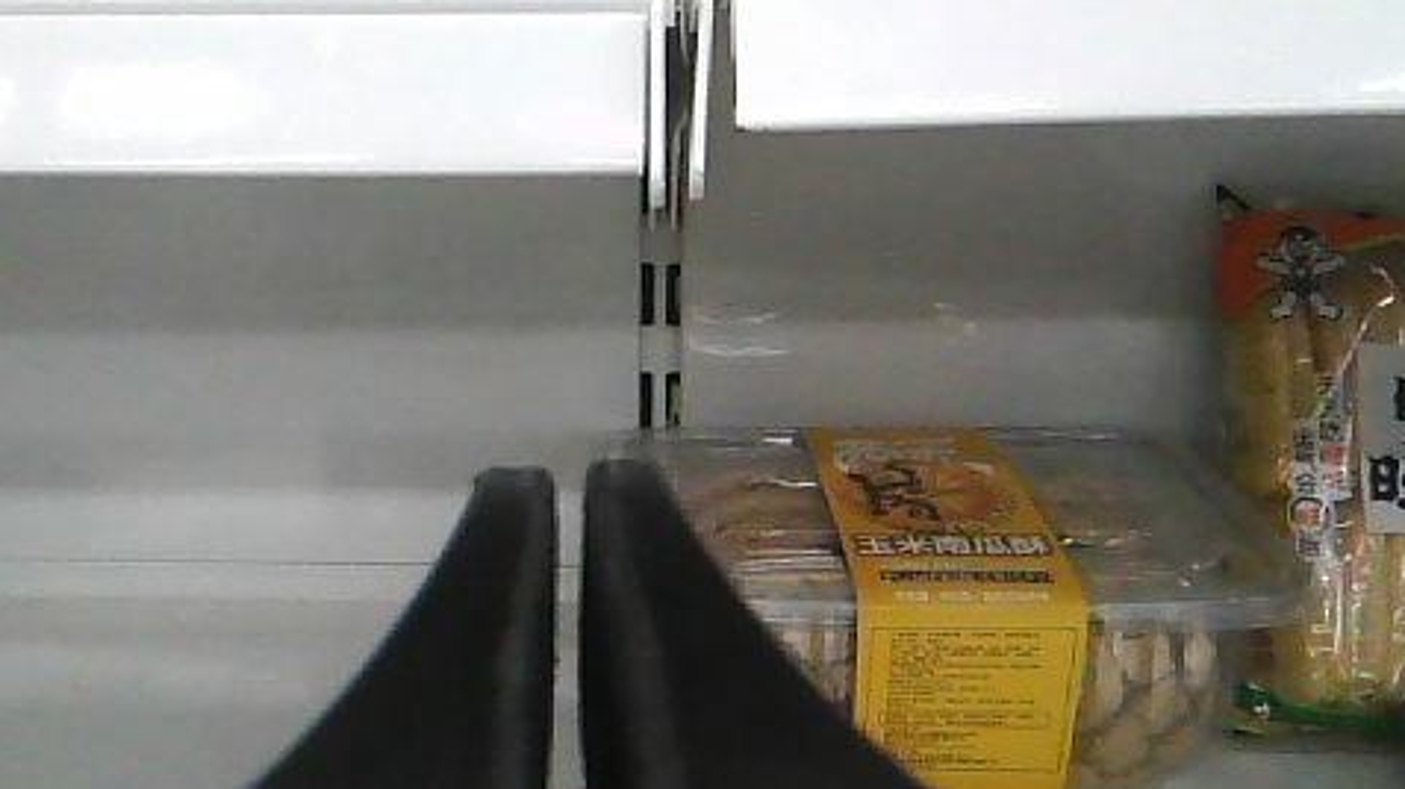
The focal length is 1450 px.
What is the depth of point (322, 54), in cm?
26.1
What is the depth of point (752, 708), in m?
0.080
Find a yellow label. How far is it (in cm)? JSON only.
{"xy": [961, 596], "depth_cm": 46.4}
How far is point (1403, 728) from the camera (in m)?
0.527
